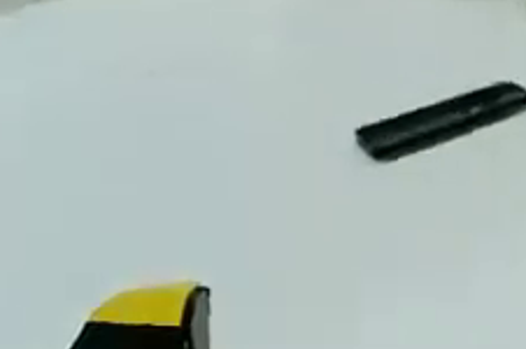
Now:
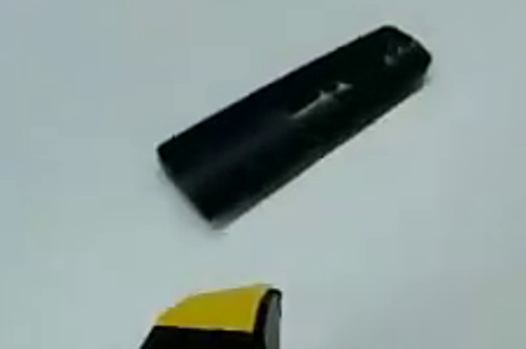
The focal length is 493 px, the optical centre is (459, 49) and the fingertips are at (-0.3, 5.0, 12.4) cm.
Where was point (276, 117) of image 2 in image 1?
[436, 118]
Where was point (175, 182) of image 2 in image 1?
[367, 142]
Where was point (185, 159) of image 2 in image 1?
[374, 132]
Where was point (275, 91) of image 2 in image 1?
[435, 108]
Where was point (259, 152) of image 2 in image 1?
[426, 132]
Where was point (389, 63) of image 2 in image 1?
[501, 101]
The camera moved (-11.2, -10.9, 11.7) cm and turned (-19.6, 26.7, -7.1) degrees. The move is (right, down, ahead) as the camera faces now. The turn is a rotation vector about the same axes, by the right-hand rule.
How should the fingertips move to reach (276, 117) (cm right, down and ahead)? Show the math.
Same point in image 1: (436, 118)
Lens distortion: large, but it mostly cancels out here
With the camera's turn undone = (436, 118) rotated by (19.6, -26.7, 7.1) degrees = (179, -78)
Disparity in y = -78 - 117 = -195 px
Pixels from centre = -78 - 49 = -127 px
Depth = (focal length * move down - pixels from centre * move ahead) / disparity = (493 * (-10.9) - (-127) * 11.7) / (-195) = (-5373.7 - (-1485.9)) / (-195) = -3887.8 / (-195) = 19.9 cm
Right of the camera: about -7.8 cm
Down from the camera: about 2.9 cm
From the fingertips = (right, down, depth) - fingertips = (-7.8, 2.9, 19.9) - (-0.3, 5.0, 12.4) = (-7.5, -2.1, 7.5) cm
Between the fingers? no
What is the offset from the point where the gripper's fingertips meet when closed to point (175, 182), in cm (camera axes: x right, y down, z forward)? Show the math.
Same point in image 1: (367, 142)
Lens distortion: large, but it mostly cancels out here
With the camera's turn undone = (367, 142) rotated by (19.6, -26.7, 7.1) degrees = (80, -62)
Disparity in y = -62 - 182 = -244 px
Pixels from centre = -62 - 49 = -111 px
Depth = (focal length * move down - pixels from centre * move ahead) / disparity = (493 * (-10.9) - (-111) * 11.7) / (-244) = (-5373.7 - (-1298.7)) / (-244) = -4075 / (-244) = 16.7 cm
Right of the camera: about -11.3 cm
Down from the camera: about 5.3 cm
From the fingertips = (right, down, depth) - fingertips = (-11.3, 5.3, 16.7) - (-0.3, 5.0, 12.4) = (-11.0, 0.3, 4.3) cm
Between the fingers? no
